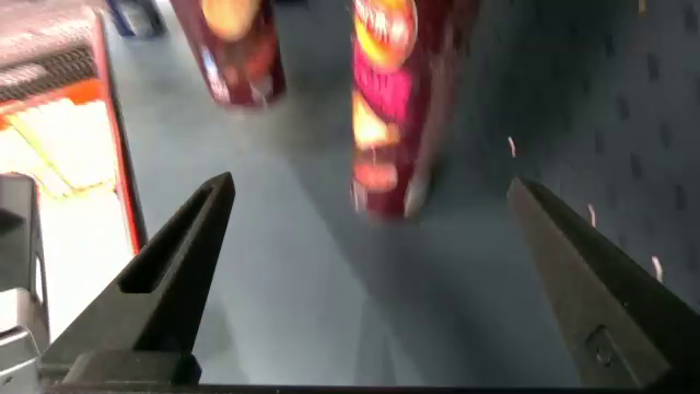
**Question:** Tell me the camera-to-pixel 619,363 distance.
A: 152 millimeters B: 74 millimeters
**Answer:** B

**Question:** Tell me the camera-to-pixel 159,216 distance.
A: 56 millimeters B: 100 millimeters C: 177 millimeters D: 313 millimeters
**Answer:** D

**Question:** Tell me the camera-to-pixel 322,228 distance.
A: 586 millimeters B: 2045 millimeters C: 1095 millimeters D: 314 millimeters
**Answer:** D

